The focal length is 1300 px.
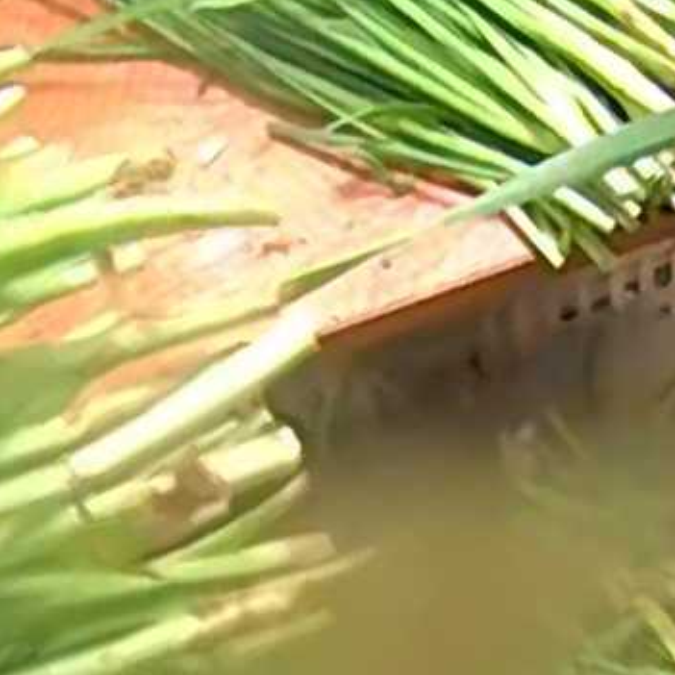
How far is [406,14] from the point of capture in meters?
0.60

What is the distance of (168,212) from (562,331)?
0.52 meters

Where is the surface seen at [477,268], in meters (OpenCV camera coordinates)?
(0.062, -0.031, 0.573)

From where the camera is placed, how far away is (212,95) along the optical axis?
2.161 feet

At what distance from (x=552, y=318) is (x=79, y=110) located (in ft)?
0.95

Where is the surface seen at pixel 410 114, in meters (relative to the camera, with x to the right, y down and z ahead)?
(0.034, -0.104, 0.598)

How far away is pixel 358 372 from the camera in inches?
29.18

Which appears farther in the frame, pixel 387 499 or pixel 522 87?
pixel 387 499

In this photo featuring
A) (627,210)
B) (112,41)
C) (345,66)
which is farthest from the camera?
(112,41)

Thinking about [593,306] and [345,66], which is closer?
[345,66]

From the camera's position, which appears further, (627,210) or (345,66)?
(345,66)

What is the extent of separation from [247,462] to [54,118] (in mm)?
399

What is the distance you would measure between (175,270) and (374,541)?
228 mm

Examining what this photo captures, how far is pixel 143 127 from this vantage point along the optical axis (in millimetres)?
659

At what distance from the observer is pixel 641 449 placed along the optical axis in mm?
760

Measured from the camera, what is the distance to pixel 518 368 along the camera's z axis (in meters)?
0.76

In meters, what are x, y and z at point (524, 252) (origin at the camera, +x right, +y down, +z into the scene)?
(0.082, -0.037, 0.567)

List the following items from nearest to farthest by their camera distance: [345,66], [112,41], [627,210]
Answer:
[627,210], [345,66], [112,41]

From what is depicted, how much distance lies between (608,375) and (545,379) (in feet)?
0.12

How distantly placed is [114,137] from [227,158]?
6.4 cm

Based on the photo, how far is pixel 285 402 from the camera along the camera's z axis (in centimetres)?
73.4

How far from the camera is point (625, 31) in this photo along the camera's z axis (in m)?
0.55

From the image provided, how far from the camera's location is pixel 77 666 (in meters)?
0.27
